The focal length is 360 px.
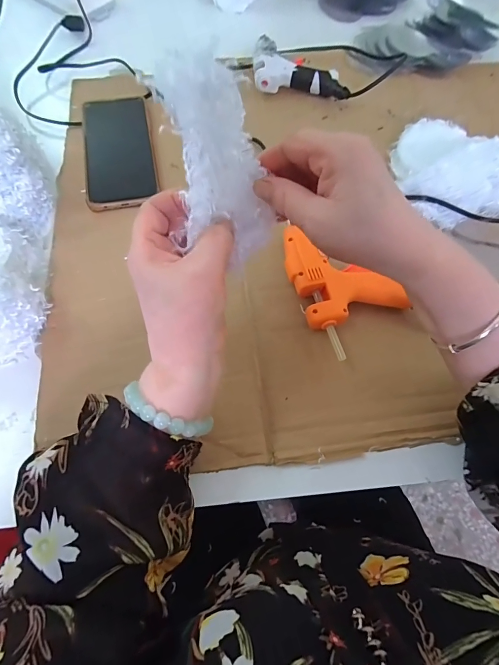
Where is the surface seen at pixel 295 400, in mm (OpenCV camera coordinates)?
(40, 59, 310)

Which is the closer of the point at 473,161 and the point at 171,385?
the point at 171,385

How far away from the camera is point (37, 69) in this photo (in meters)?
0.49

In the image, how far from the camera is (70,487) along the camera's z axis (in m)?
0.23

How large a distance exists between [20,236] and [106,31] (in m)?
0.42

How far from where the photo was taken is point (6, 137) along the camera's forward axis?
339mm

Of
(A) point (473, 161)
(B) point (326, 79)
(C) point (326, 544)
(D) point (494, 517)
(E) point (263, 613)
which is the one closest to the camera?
(E) point (263, 613)

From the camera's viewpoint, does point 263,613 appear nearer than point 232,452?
Yes

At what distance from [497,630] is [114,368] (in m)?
0.30

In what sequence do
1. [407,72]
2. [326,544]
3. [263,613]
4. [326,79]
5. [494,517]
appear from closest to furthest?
[263,613] → [494,517] → [326,544] → [326,79] → [407,72]

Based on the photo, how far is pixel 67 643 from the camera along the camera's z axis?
184 mm

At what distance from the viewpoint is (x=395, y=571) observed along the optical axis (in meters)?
0.26

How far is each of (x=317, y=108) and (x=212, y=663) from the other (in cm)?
56.6

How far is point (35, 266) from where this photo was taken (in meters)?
0.36

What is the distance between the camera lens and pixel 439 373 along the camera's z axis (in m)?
0.32

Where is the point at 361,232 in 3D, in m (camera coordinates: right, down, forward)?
(0.067, -0.060, 0.215)

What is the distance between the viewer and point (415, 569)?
0.25 metres

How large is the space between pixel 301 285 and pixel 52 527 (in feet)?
0.86

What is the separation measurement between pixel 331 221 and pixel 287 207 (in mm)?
33

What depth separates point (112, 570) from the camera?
0.21 m

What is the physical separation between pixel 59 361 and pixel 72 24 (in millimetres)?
545

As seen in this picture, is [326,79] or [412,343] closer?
[412,343]

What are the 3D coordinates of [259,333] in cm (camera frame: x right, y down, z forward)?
(1.0, 0.1, 33.8)
